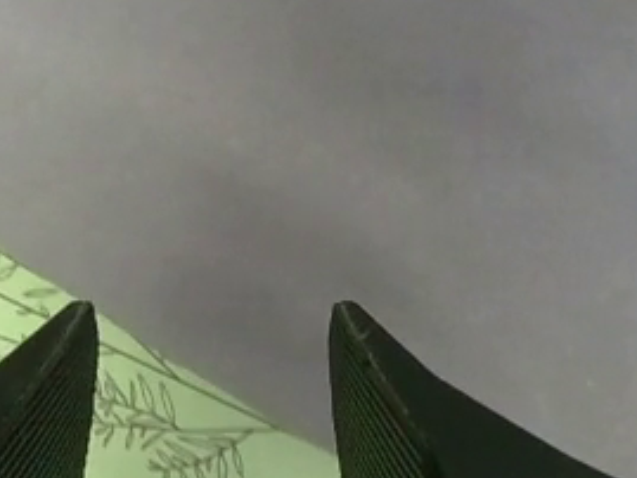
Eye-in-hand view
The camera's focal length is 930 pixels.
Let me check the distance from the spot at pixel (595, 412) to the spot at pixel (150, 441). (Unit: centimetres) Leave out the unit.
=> 10
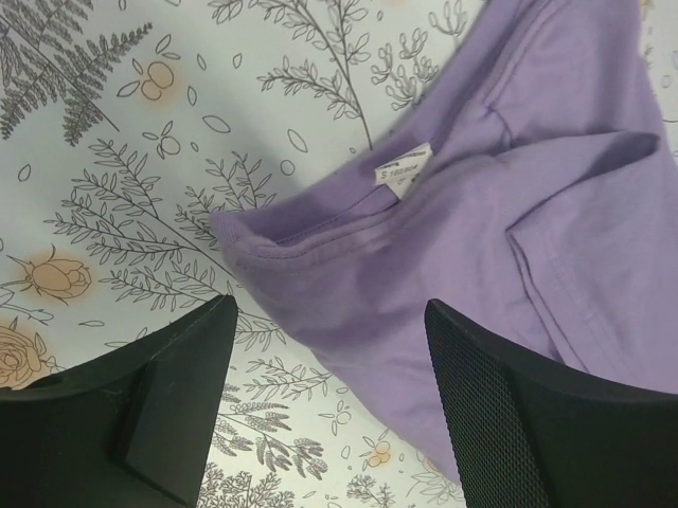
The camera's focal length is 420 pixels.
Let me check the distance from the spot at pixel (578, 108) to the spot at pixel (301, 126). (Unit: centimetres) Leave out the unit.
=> 14
